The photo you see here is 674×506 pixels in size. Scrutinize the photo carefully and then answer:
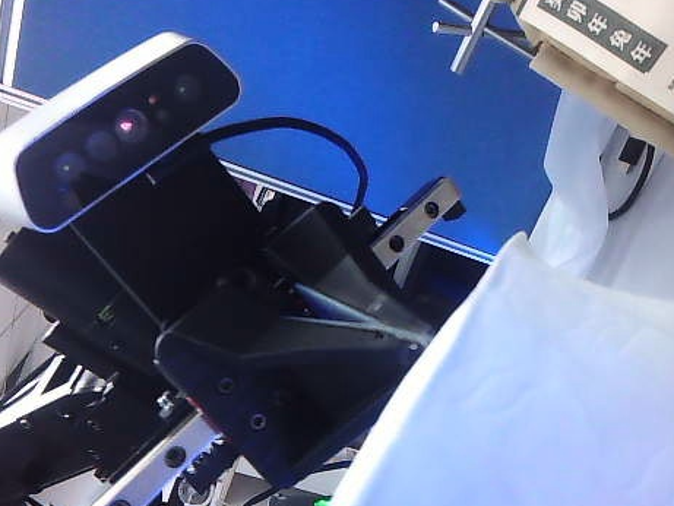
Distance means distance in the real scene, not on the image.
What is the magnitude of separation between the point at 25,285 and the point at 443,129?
1.202ft

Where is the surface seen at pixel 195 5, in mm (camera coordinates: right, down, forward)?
(-106, -187, 521)

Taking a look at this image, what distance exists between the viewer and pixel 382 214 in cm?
57.5

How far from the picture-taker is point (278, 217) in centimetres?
21.8

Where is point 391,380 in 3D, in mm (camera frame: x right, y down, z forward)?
(13, 31, 159)

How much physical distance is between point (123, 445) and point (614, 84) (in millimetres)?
289

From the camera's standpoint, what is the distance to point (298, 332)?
170 millimetres

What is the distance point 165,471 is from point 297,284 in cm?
6.7

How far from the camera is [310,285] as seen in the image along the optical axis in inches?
7.45

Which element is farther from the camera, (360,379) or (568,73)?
(568,73)

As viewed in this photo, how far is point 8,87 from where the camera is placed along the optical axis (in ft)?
1.813

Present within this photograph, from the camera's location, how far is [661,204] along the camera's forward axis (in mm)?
386

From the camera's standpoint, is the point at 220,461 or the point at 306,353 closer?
the point at 306,353

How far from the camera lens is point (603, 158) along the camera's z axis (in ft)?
1.529

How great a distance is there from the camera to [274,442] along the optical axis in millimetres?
198

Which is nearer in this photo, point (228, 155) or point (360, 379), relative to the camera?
point (360, 379)

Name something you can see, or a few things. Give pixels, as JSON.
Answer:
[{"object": "tissue", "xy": [607, 474]}]

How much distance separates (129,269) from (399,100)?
1.228 ft
